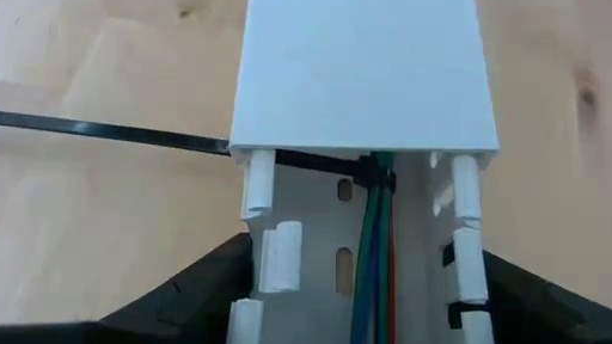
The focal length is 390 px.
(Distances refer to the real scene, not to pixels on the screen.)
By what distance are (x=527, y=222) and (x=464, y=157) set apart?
70mm

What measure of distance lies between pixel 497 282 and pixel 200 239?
0.293 ft

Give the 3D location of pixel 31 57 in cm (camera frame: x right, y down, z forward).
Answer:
(-10.8, -4.5, 15.5)

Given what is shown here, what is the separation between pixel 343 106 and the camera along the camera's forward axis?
3.27 inches

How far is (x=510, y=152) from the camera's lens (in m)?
0.141

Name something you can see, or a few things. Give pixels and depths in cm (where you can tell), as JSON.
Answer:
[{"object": "cables", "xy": [368, 296]}, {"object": "plain white cover", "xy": [359, 51], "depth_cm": 8.9}, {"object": "black ziptie", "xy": [73, 127]}]

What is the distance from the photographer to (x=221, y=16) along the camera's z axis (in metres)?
0.166

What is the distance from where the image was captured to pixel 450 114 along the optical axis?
0.269ft

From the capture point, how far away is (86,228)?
0.130m

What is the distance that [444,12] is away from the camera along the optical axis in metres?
0.093

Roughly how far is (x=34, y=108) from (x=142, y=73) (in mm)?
41

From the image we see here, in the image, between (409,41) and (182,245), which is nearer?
(409,41)

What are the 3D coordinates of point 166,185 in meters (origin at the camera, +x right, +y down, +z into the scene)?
(-0.048, 0.005, 0.135)

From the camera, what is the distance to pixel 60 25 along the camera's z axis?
0.162 metres

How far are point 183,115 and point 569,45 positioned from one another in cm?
16.1

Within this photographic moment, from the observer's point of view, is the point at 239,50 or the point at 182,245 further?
the point at 239,50

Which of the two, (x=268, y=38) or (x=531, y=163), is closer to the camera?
(x=268, y=38)

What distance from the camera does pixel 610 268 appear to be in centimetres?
12.5
